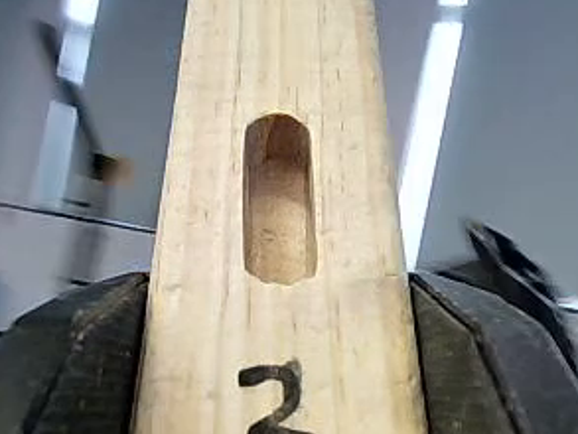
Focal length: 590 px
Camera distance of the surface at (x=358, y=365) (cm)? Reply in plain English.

About 8cm.

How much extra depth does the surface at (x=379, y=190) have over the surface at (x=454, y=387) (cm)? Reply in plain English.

2cm farther.

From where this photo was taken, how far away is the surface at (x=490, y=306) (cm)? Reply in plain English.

8cm from the camera.

